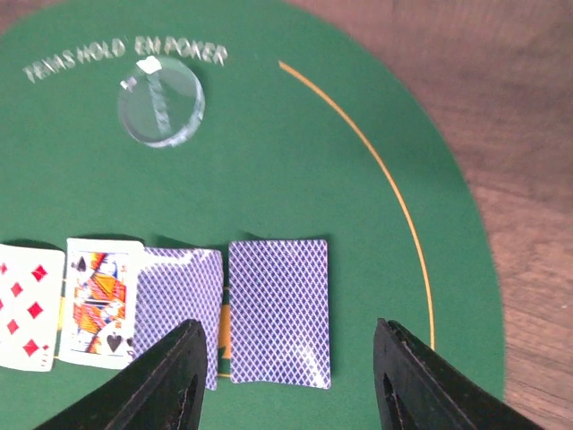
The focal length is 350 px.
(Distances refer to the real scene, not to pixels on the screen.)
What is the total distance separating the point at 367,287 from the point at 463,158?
9.3 centimetres

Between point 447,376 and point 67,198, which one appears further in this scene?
point 67,198

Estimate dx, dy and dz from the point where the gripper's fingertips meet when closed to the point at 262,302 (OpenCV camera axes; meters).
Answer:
(-0.015, 0.019, 0.117)

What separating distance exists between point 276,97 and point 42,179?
185 millimetres

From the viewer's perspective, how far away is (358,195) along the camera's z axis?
20.9 cm

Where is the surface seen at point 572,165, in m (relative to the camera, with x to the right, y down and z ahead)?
(0.156, -0.027, 0.188)

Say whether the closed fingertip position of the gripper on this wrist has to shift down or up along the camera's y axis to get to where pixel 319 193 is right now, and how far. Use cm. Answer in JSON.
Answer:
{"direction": "up", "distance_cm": 4.7}

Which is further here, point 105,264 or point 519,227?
point 105,264

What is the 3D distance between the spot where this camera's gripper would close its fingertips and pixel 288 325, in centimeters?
11.9

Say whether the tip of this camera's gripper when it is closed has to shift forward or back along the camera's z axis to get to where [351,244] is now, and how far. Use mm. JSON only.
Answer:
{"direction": "forward", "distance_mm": 113}

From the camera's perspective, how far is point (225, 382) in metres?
0.22

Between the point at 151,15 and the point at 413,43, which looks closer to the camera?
the point at 413,43

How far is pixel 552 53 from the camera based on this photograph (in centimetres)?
19.4

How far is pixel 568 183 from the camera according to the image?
187mm

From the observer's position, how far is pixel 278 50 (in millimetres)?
226

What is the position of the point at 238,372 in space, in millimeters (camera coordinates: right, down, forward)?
(-28, 95, 210)

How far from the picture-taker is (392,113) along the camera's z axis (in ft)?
0.68

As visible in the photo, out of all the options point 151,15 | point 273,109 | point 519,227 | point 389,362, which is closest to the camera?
point 389,362

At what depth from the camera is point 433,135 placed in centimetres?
20.2

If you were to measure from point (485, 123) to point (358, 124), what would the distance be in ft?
0.23

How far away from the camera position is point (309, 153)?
0.22 m

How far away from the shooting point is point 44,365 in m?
0.24

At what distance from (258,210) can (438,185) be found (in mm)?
108

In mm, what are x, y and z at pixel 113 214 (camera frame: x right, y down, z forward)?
(-120, 0, 243)

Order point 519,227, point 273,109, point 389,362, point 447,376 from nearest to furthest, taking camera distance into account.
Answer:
point 447,376 < point 389,362 < point 519,227 < point 273,109

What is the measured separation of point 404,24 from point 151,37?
0.17 meters

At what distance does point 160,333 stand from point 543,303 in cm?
22.4
